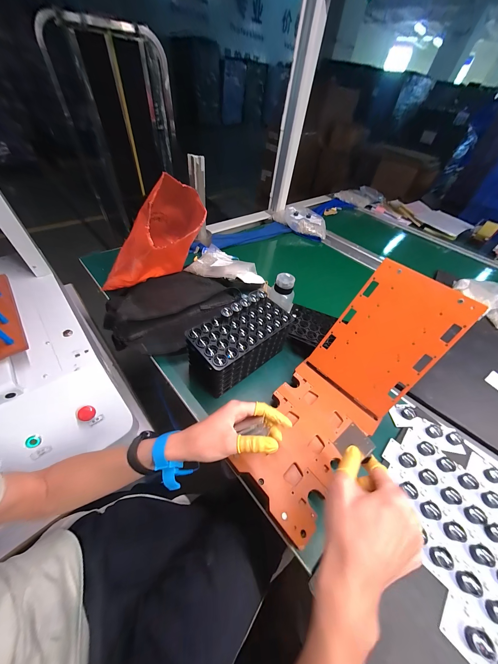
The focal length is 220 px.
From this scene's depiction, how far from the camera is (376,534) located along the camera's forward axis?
20.1 cm

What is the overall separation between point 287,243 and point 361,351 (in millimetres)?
684

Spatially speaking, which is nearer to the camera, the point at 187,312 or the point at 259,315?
the point at 259,315

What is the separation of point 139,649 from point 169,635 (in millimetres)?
39

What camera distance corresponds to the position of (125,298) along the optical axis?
520 mm

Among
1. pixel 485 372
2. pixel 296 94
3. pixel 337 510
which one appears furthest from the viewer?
pixel 296 94

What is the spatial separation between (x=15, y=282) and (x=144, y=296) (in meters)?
0.39

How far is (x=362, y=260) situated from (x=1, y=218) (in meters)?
1.07

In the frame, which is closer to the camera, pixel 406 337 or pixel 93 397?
pixel 406 337

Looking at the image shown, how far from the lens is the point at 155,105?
53.78 inches

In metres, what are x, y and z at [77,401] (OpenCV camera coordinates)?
(-0.346, 0.141, 0.441)

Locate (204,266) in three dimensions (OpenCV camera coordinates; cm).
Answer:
(-13.5, -19.5, 65.5)

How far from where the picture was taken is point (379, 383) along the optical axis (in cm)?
38.4

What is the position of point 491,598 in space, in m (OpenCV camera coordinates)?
(0.308, 0.338, 0.277)

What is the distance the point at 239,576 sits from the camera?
36.4 cm

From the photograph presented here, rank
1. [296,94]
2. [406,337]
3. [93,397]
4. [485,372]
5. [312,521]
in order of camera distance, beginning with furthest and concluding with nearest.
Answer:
[296,94], [485,372], [93,397], [406,337], [312,521]

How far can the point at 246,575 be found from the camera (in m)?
0.37

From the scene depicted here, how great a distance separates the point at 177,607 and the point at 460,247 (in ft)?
5.02

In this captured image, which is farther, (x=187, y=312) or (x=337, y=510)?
(x=187, y=312)

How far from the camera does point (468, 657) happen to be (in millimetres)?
247

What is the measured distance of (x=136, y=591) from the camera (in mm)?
349

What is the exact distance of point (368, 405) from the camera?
391 mm

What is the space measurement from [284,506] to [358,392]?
0.732ft
